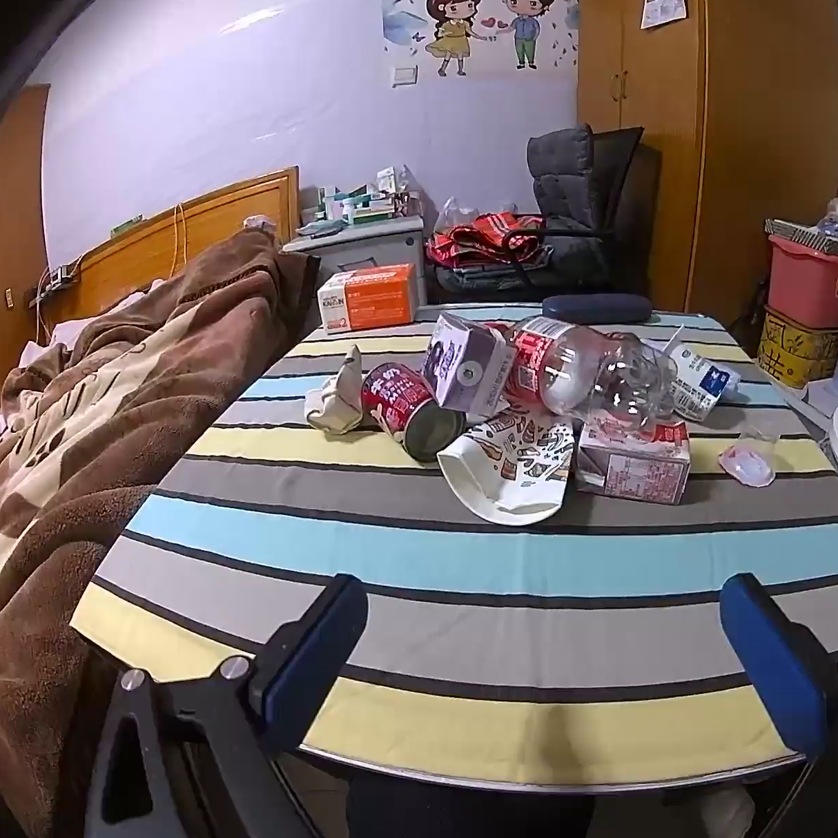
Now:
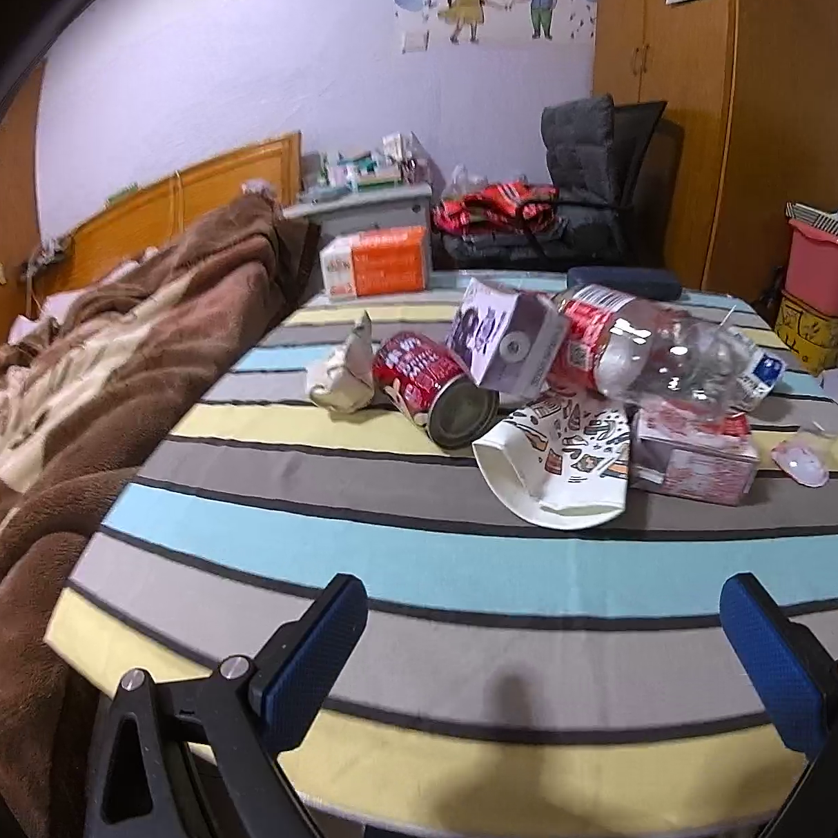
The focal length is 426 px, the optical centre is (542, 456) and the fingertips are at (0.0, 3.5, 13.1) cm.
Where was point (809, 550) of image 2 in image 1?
[746, 542]
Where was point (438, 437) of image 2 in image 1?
[414, 452]
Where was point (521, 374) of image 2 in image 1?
[476, 395]
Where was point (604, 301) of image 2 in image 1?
[547, 331]
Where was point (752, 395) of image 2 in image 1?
[700, 405]
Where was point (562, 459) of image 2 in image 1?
[517, 467]
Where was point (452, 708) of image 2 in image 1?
[410, 667]
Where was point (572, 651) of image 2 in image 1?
[514, 624]
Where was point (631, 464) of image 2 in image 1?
[574, 469]
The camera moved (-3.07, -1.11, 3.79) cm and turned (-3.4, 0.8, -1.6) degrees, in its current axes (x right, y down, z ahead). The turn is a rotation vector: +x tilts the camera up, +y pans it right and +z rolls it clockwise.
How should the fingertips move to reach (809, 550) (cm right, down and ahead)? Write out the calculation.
Same point in image 1: (746, 542)
Lens distortion: too large to triangulate
Estimated depth ~ 20.3 cm
Right of the camera ~ 15.2 cm
Down from the camera ~ 5.4 cm
From the fingertips = (right, down, depth) - fingertips = (15.2, 5.4, 20.3) - (0.0, 3.5, 13.1) = (15.2, 1.9, 7.2) cm
Between the fingers? no
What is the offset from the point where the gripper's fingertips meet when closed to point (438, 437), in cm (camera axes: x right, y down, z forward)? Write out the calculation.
Same point in image 1: (414, 452)
Lens distortion: too large to triangulate
Estimated depth ~ 23.5 cm
Right of the camera = (x - centre x) * depth / focal length = (438 - 542) * 23.5 / 426 = -5.7 cm
Down from the camera = (y - centre y) * depth / focal length = (437 - 456) * 23.5 / 426 = -1.0 cm
From the fingertips = (right, down, depth) - fingertips = (-5.7, -1.0, 23.5) - (0.0, 3.5, 13.1) = (-5.7, -4.5, 10.4) cm
Between the fingers? no
